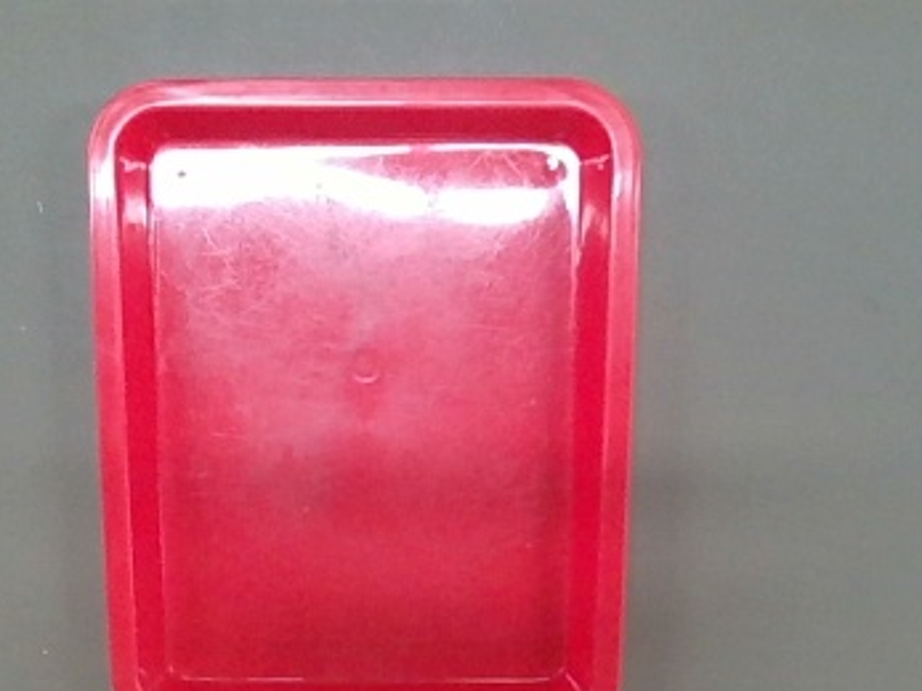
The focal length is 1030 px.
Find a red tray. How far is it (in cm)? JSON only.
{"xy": [368, 283], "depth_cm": 52.6}
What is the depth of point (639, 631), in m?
0.558
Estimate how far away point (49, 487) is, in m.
0.549
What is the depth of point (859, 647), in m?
0.558
